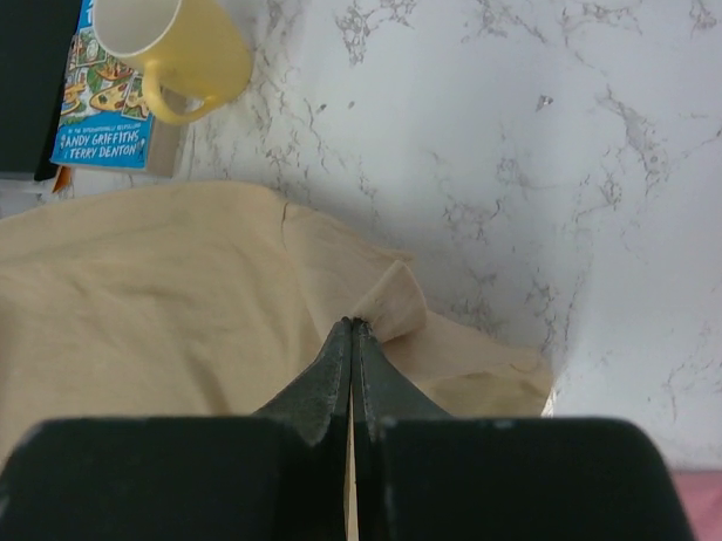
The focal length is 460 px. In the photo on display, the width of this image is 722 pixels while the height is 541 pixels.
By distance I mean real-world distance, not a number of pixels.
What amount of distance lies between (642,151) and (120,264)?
42.4cm

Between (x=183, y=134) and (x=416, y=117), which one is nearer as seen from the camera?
(x=416, y=117)

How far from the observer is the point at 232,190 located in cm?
37.1

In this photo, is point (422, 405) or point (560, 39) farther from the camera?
point (560, 39)

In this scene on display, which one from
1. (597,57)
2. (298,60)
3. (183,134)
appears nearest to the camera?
(597,57)

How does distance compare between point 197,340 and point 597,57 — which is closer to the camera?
point 597,57

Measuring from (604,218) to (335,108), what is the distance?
0.217 m

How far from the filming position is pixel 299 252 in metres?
0.328

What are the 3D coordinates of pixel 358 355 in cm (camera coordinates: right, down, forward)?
(-0.1, 2.1, 11.5)

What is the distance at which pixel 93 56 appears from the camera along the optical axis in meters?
0.432

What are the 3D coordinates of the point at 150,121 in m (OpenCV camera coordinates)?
(-0.181, -0.129, 0.392)

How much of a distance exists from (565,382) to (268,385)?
0.219 metres

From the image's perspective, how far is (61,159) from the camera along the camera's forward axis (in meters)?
0.433

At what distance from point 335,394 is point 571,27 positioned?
337 millimetres

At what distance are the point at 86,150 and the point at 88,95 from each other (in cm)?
5.4

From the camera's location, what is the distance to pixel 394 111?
35.5 centimetres

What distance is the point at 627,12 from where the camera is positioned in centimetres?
30.8

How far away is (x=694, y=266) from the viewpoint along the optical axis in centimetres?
28.3

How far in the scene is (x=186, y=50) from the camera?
1.056 ft

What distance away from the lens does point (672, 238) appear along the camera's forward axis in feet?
0.945

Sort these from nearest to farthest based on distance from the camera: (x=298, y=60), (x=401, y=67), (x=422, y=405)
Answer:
(x=422, y=405) < (x=401, y=67) < (x=298, y=60)

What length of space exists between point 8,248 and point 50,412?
16.0cm

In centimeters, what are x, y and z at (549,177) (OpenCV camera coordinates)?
(12.9, -6.4, 31.5)
